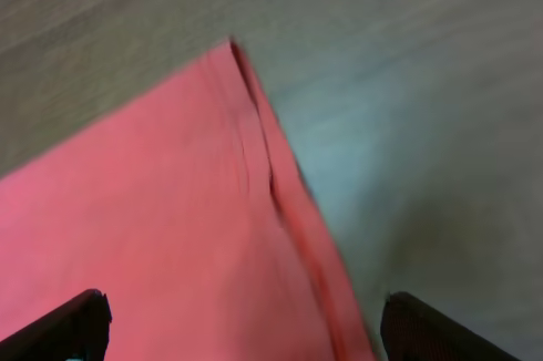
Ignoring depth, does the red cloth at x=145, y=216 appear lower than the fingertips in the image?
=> No.
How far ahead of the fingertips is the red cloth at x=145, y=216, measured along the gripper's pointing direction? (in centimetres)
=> About 10.4 cm.
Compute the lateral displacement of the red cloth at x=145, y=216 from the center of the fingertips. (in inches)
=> From here, 2.2 in left.
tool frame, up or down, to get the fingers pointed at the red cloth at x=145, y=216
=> It's down in the gripper's frame.
